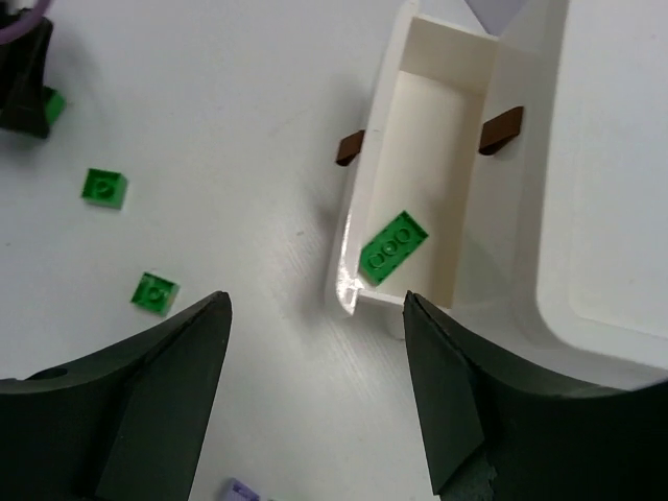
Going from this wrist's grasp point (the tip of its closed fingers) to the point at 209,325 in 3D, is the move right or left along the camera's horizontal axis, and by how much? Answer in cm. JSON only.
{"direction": "left", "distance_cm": 3.2}

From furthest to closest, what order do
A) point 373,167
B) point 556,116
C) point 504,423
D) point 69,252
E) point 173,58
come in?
point 173,58, point 69,252, point 373,167, point 556,116, point 504,423

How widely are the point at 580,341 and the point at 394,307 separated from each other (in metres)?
0.127

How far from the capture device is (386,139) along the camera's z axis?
14.84 inches

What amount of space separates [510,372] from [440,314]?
4.1 centimetres

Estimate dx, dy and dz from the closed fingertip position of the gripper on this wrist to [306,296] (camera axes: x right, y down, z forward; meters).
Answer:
(-0.023, 0.025, 0.275)

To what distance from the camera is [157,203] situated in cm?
42.1

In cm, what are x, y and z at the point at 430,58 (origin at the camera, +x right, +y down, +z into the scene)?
(8.8, -18.1, 37.1)

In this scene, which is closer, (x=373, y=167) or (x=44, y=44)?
(x=373, y=167)

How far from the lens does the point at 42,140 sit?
416 millimetres

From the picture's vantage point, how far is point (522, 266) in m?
0.216

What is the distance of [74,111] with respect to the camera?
428 millimetres

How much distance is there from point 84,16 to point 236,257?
323mm

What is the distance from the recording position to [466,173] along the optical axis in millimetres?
380

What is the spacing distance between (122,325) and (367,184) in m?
0.275

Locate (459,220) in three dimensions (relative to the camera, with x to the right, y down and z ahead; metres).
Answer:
(0.114, -0.033, 0.370)

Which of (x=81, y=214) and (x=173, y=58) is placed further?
(x=173, y=58)

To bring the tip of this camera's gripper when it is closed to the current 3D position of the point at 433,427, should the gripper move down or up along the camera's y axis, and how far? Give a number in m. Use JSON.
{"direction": "down", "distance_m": 0.030}

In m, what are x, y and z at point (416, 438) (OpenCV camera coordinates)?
(0.084, 0.185, 0.413)

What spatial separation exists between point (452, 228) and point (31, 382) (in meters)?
0.340

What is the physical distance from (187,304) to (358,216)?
213mm

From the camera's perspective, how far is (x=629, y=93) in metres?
0.234

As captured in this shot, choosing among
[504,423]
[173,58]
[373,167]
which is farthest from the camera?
[173,58]

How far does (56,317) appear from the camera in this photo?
1.266 feet

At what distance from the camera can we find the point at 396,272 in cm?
35.0

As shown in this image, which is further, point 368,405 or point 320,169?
point 320,169

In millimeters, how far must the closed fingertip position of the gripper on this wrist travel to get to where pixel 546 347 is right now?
130
